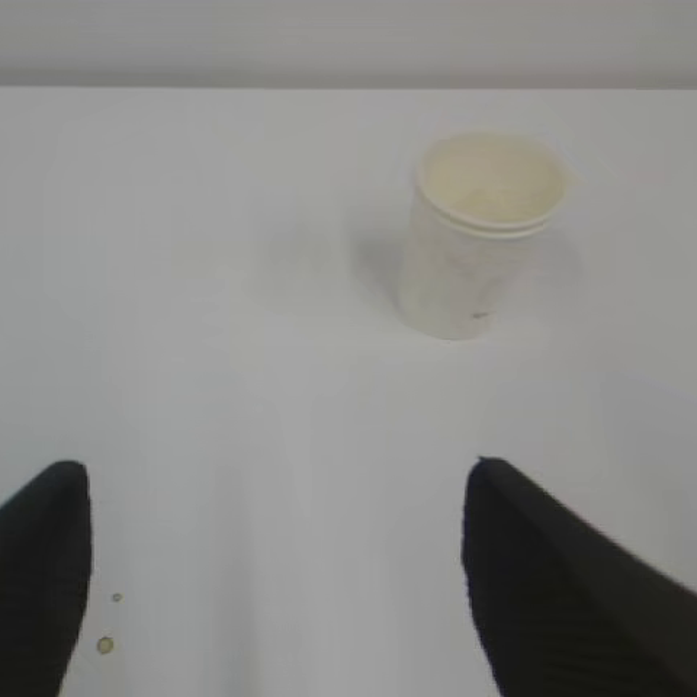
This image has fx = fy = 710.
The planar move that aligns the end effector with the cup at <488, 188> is 112 mm right and 6 mm up.
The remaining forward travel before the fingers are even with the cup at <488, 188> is 273 mm.
